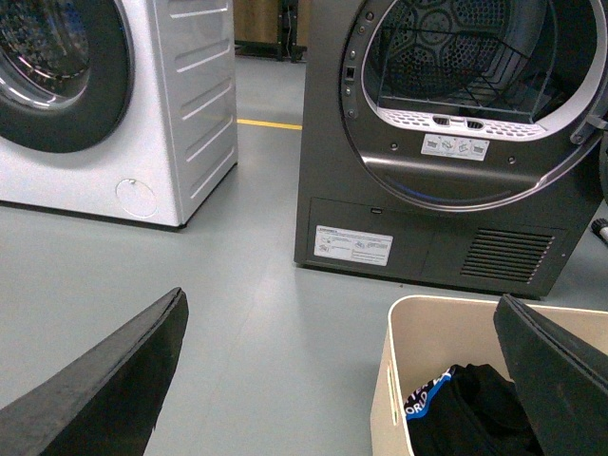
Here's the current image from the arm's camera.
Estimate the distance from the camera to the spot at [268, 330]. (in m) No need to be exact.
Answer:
approx. 0.79 m
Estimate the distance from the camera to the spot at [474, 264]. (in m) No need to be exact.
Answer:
approx. 0.89 m
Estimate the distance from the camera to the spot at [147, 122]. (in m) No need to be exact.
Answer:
approx. 0.92 m
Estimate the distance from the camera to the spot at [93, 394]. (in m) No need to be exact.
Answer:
approx. 0.06 m
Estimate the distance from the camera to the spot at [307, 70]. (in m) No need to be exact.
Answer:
approx. 0.72 m
